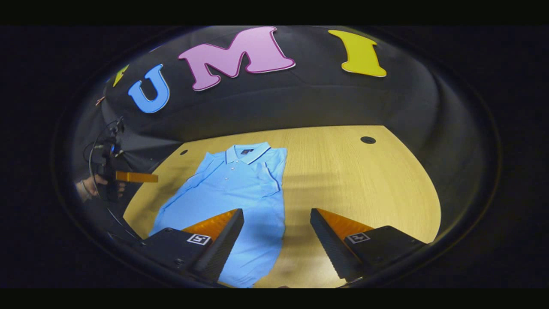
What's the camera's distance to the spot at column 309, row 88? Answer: 390 mm
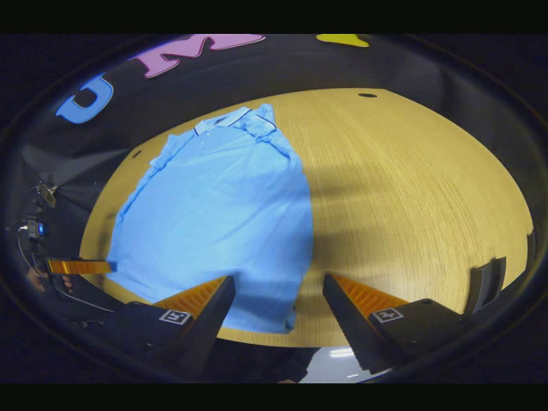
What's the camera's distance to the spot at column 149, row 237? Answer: 264 mm
